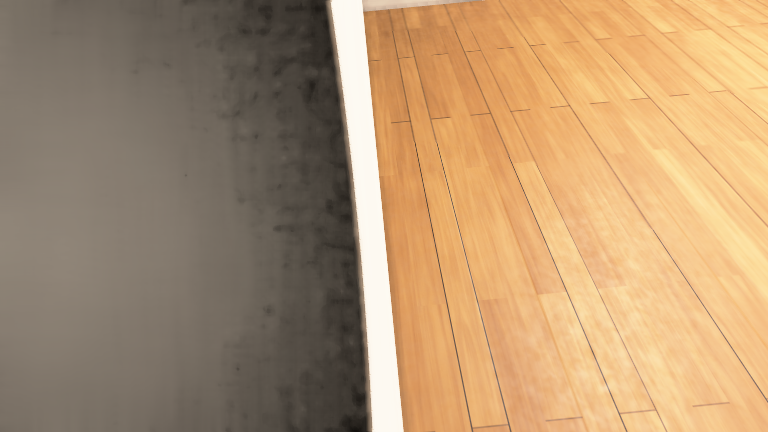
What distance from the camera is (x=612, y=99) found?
2009mm

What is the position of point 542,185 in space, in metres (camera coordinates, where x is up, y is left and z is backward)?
(0.164, -0.851, -1.650)

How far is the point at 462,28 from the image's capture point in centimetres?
261.7

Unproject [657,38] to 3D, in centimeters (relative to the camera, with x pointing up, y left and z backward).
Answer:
(137.5, -211.8, -237.9)

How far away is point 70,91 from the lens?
0.174 ft

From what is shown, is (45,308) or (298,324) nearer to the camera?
(45,308)

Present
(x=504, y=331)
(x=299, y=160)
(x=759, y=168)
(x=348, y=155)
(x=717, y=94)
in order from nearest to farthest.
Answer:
(x=299, y=160) < (x=348, y=155) < (x=504, y=331) < (x=759, y=168) < (x=717, y=94)

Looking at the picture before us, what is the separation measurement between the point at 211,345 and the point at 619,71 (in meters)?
2.90

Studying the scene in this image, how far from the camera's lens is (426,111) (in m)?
2.04

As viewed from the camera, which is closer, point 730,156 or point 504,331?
point 504,331

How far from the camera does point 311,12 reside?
307 millimetres

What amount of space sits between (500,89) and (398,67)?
77.2 cm

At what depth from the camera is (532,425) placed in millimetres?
1073

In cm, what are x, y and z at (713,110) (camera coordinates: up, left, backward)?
(65.3, -204.1, -190.3)

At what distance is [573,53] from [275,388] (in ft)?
9.68

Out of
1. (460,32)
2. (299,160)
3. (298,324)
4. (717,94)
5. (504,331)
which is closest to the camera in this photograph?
(298,324)

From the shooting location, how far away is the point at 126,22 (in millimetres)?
67

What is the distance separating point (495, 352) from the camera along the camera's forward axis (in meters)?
1.21

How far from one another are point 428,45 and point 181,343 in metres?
2.83

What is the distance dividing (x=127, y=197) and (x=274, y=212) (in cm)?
8.4

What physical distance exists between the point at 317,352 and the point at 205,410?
0.13m

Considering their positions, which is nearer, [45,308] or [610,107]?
[45,308]

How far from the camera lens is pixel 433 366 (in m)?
1.19
